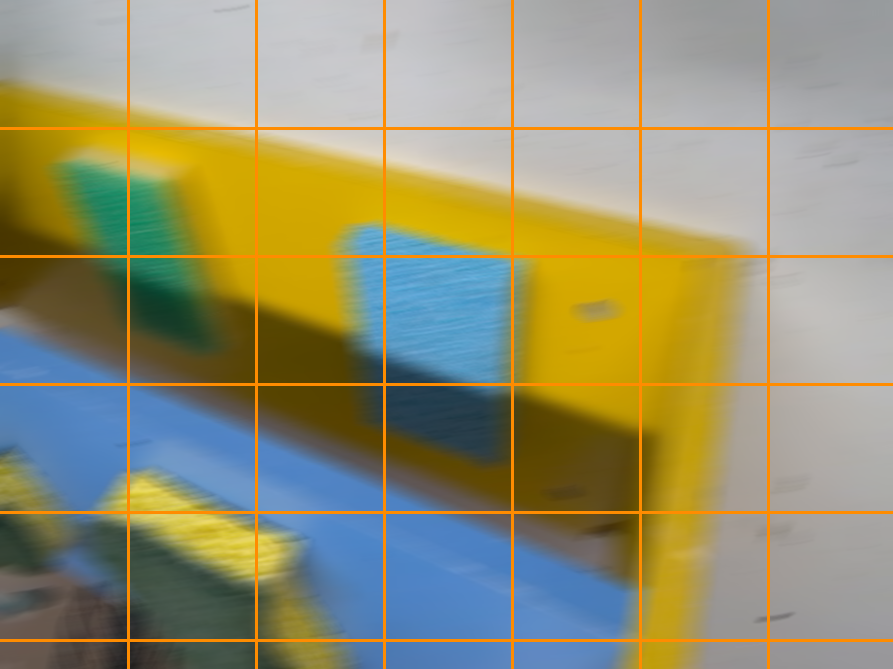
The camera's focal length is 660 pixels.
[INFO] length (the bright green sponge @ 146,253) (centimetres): 12
